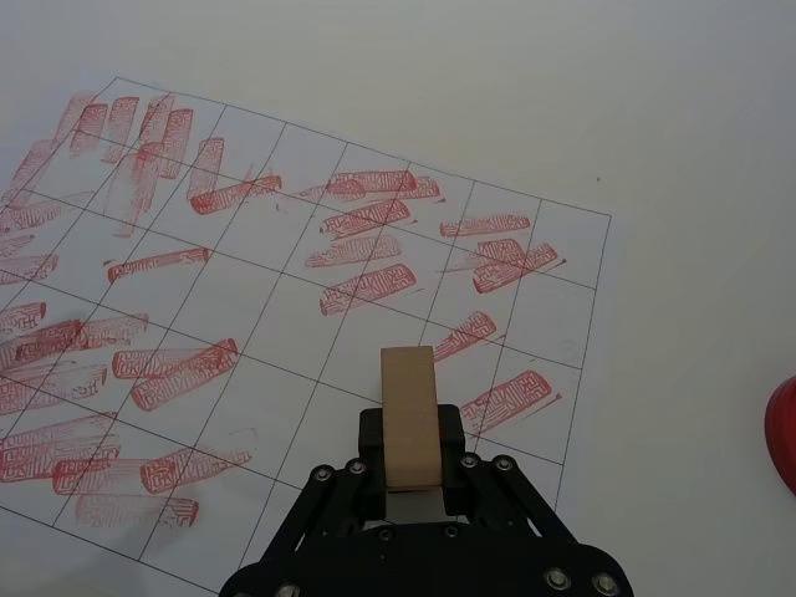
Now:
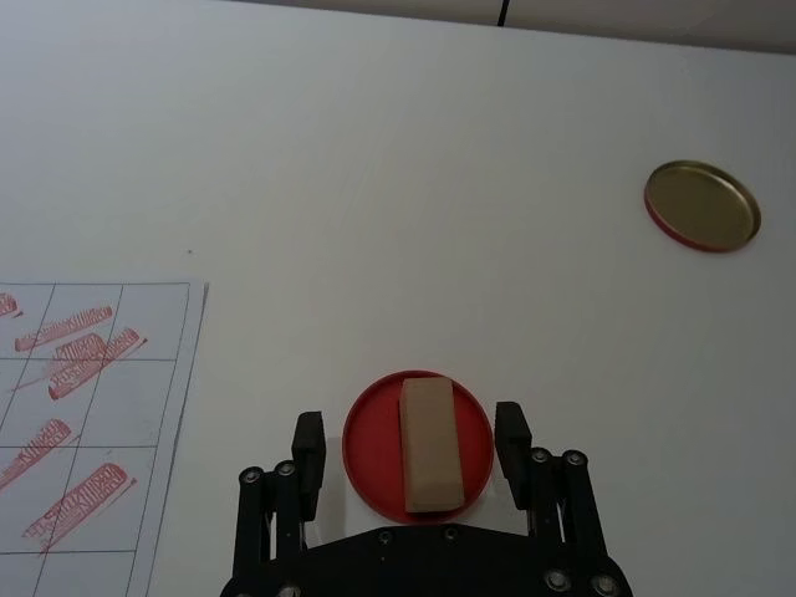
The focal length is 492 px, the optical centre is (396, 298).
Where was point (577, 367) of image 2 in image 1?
out of view
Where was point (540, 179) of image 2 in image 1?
out of view
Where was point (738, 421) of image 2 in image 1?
out of view
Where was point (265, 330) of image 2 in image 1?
[687, 285]
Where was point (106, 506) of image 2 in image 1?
[532, 412]
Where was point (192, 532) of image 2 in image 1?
[617, 466]
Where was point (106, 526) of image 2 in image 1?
[532, 431]
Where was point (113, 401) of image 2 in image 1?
[536, 311]
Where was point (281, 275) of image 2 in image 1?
[702, 233]
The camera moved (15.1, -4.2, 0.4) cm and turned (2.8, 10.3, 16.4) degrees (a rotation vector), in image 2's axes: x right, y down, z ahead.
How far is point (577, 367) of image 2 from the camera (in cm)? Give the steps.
Same point in image 1: out of view, so can't triangulate
Depth by eye ≈ 24.2 cm
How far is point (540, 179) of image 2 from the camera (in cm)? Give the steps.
Same point in image 1: out of view, so can't triangulate
Depth by eye ≈ 29.8 cm
